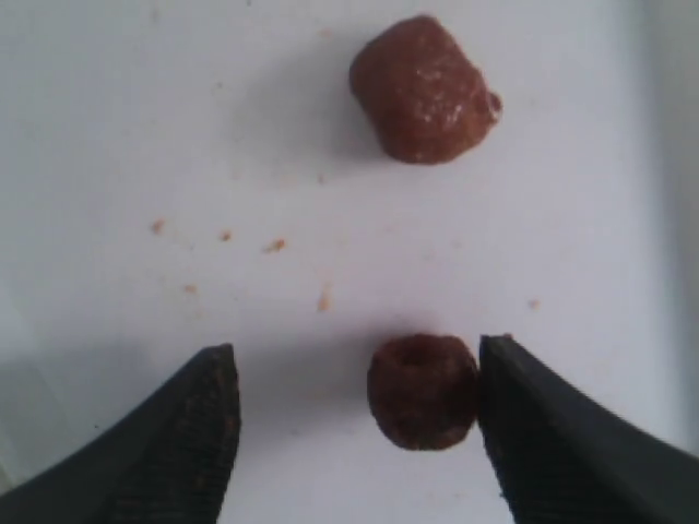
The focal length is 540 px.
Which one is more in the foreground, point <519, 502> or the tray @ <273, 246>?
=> point <519, 502>
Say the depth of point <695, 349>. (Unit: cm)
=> 13.3 centimetres
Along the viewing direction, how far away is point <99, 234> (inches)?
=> 5.2 inches
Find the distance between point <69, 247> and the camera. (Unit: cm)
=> 13.3 centimetres
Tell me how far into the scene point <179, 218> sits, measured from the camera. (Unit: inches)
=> 5.1 inches
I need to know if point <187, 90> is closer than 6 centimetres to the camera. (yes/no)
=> no
